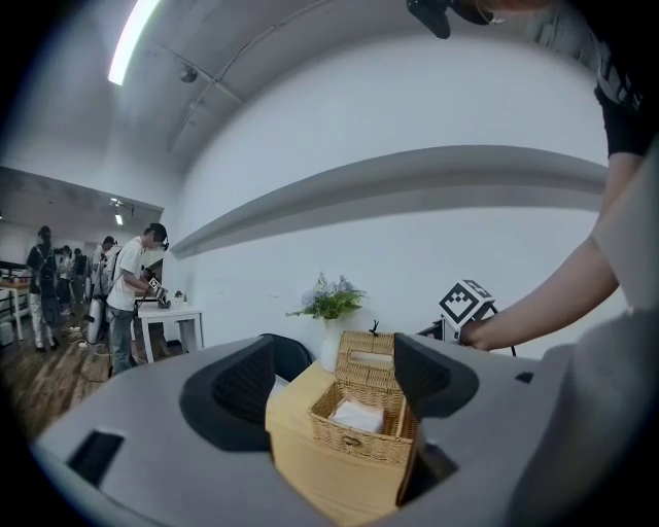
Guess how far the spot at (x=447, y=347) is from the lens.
0.060 meters

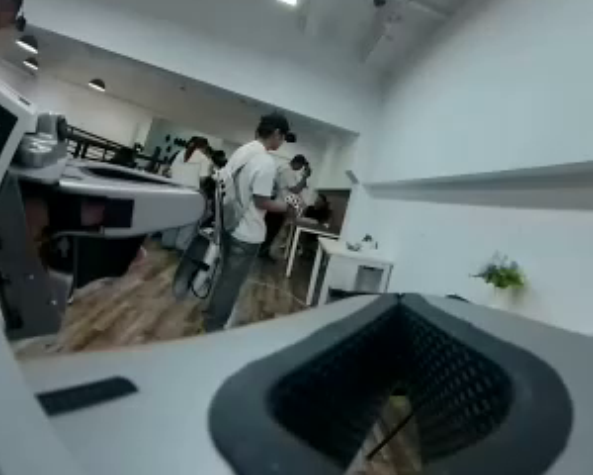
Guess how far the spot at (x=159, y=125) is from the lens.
5.812 meters

